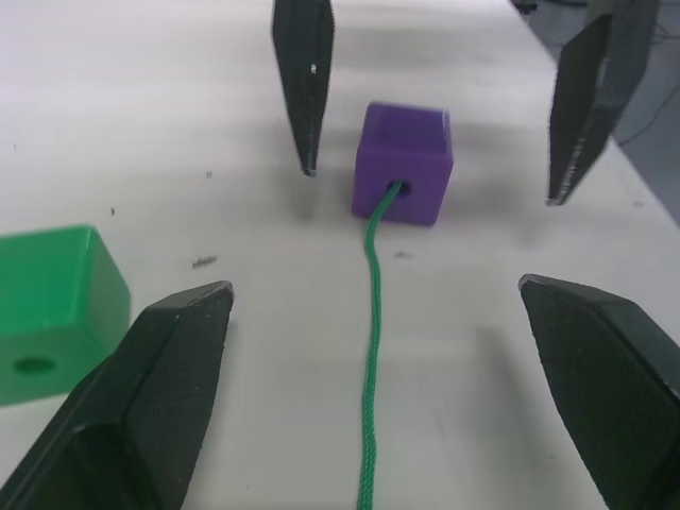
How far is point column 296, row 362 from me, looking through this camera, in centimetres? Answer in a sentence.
The estimated depth of point column 296, row 362 from the camera is 10.8 centimetres.

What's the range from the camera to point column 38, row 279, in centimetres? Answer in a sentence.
The z-distance from the camera to point column 38, row 279 is 8.9 centimetres.

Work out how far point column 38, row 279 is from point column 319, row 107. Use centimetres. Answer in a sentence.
A straight line from point column 38, row 279 to point column 319, row 107 would be 8.5 centimetres long.

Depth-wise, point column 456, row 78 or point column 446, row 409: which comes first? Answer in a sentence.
In the depth comparison of point column 456, row 78 and point column 446, row 409, the closer one is point column 446, row 409.

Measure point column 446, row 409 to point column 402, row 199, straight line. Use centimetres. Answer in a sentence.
The Euclidean distance from point column 446, row 409 to point column 402, row 199 measures 6.5 centimetres.

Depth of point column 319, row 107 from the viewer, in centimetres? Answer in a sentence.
From the viewpoint of this photo, point column 319, row 107 is 12.6 centimetres away.

